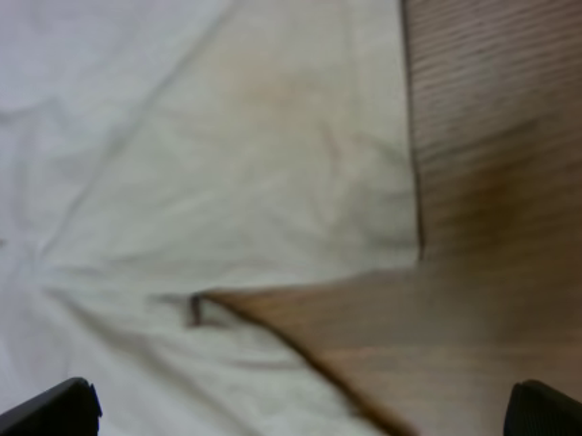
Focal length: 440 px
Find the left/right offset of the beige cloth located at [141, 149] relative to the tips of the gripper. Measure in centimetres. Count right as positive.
-11.7

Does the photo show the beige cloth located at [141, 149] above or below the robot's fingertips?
Above.

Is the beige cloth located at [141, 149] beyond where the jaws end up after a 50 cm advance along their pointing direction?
No.

